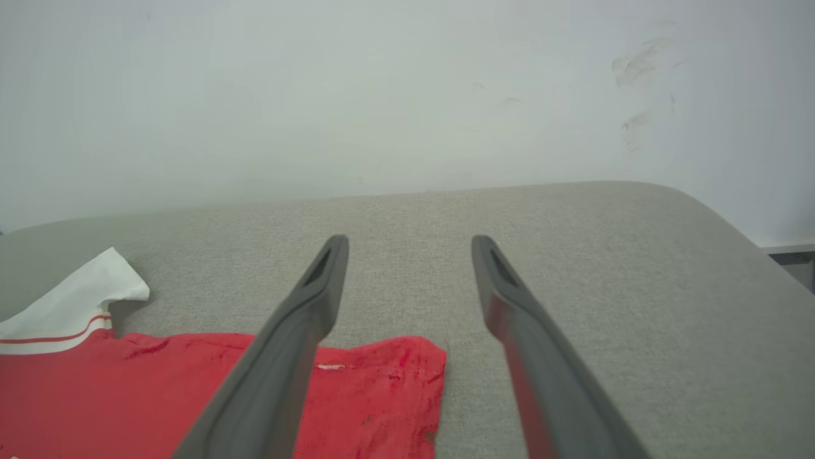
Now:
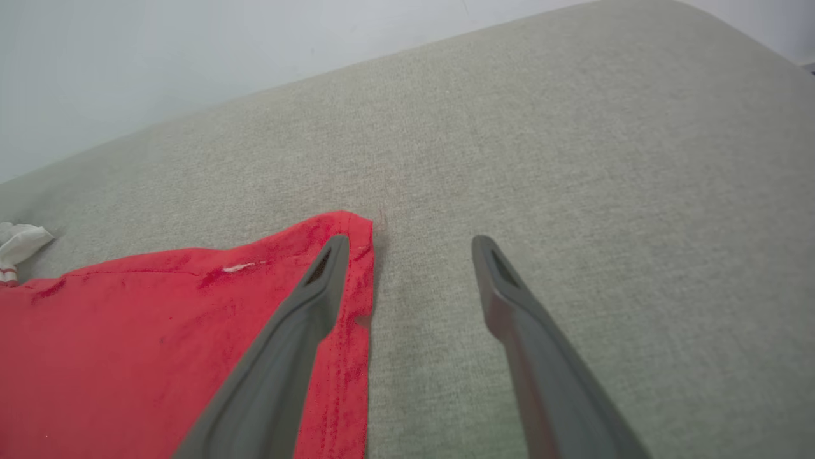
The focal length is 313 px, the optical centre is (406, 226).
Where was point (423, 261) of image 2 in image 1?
[478, 392]
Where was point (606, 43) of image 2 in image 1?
[626, 226]
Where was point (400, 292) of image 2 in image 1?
[459, 416]
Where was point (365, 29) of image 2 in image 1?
[426, 160]
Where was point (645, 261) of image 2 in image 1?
[652, 425]
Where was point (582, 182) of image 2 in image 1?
[605, 348]
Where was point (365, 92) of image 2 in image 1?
[431, 226]
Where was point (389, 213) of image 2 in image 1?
[452, 342]
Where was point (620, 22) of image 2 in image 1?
[637, 209]
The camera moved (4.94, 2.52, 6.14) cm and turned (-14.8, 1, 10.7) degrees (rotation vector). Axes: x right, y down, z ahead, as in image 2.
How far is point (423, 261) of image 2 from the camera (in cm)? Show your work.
Same point in image 1: (478, 392)
Lens distortion: small
Corrected for the turn = (478, 392) rotated by (14.8, -1, -10.7) degrees = (486, 285)
Disparity in x = 486 - 423 = 63 px
Pixels from centre = 486 - 406 = 80 px
Depth = (focal length * move right - pixels from centre * move ahead) / disparity = (313 * 4.94 - 80 * 6.14) / 63 = (1546.22 - 491.2) / 63 = 1055.02 / 63 = 16.7 cm
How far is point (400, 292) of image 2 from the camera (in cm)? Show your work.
Same point in image 1: (459, 416)
Lens distortion: small
Corrected for the turn = (459, 416) rotated by (14.8, -1, -10.7) degrees = (472, 308)
Disparity in x = 472 - 400 = 72 px
Pixels from centre = 472 - 406 = 66 px
Depth = (focal length * move right - pixels from centre * move ahead) / disparity = (313 * 4.94 - 66 * 6.14) / 72 = (1546.22 - 405.24) / 72 = 1140.98 / 72 = 15.8 cm
